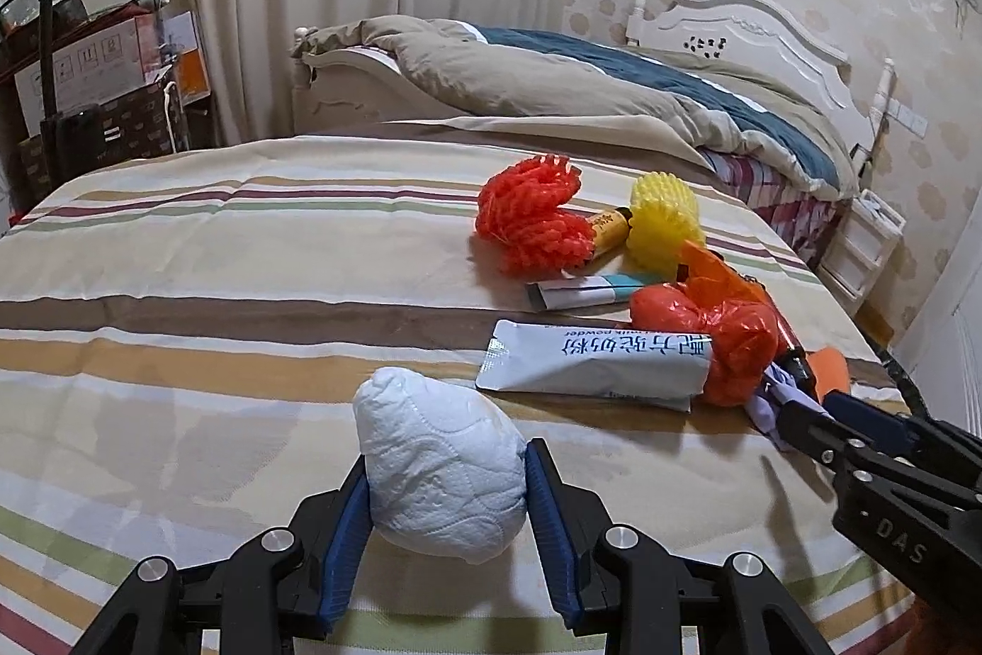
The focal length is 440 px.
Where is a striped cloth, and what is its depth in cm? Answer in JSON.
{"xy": [141, 376], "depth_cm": 16.0}
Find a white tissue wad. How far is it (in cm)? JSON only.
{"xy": [444, 456], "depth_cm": 10.0}
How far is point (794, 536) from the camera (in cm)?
12.6
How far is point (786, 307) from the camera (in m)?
0.241
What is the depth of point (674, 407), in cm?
16.9
